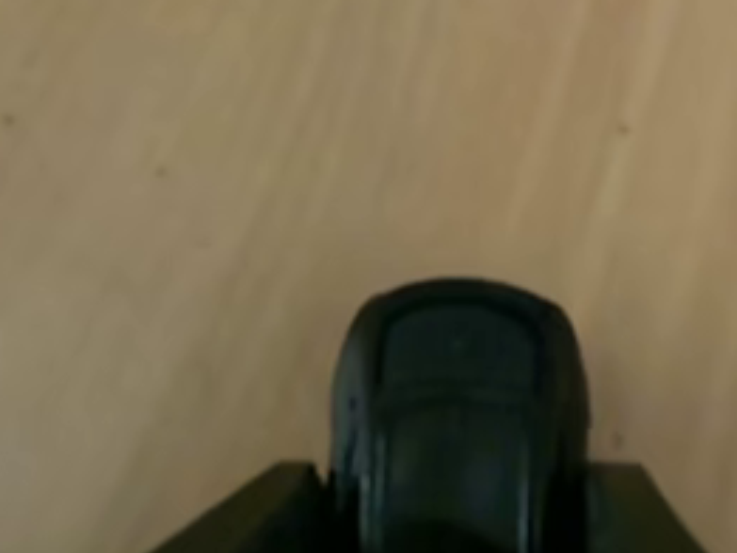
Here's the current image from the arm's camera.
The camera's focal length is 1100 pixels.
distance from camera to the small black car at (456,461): 104 millimetres
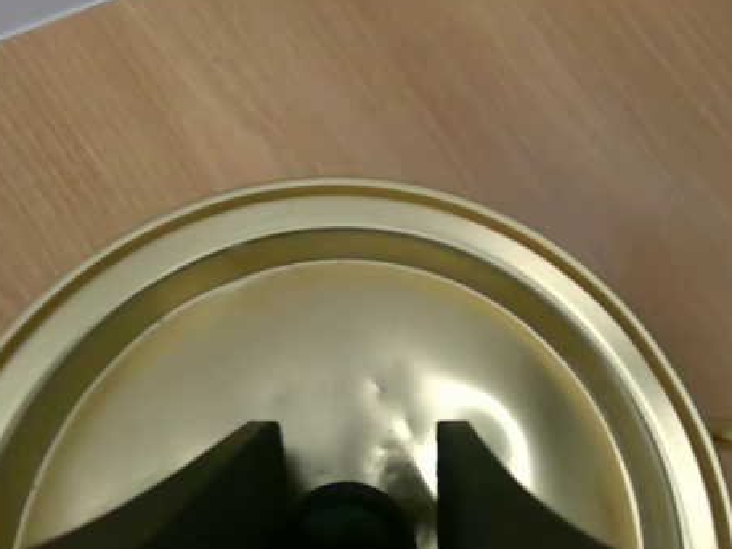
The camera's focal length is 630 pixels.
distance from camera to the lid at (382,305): 149 millimetres
